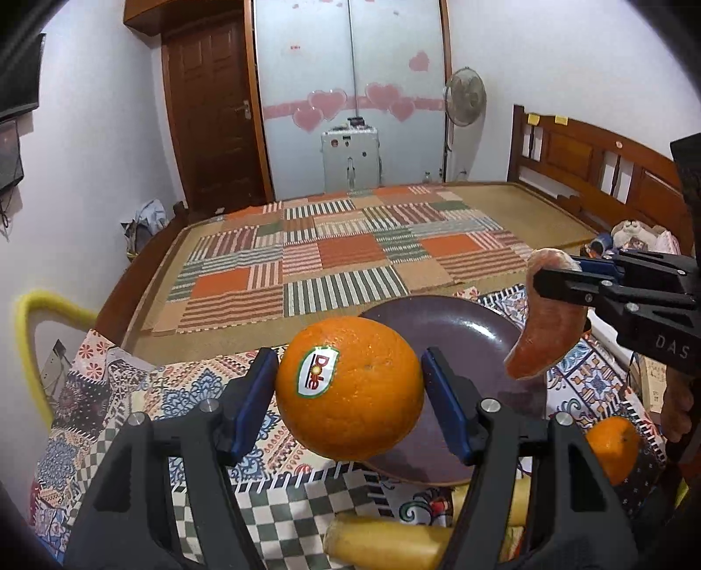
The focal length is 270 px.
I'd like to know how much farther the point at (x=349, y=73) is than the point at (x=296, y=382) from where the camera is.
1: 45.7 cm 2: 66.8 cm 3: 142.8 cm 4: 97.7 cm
3
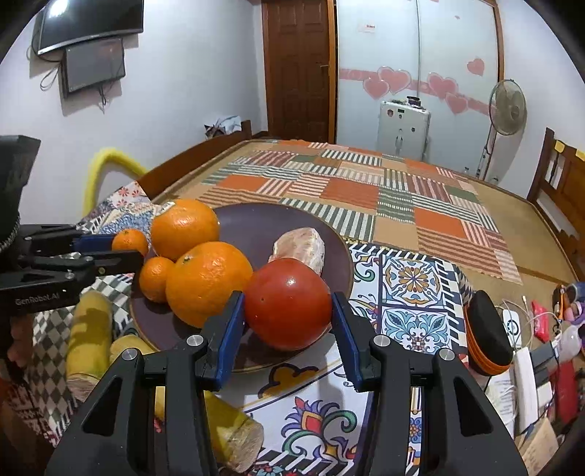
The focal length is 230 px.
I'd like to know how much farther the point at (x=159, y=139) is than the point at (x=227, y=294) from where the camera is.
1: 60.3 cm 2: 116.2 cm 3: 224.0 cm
2
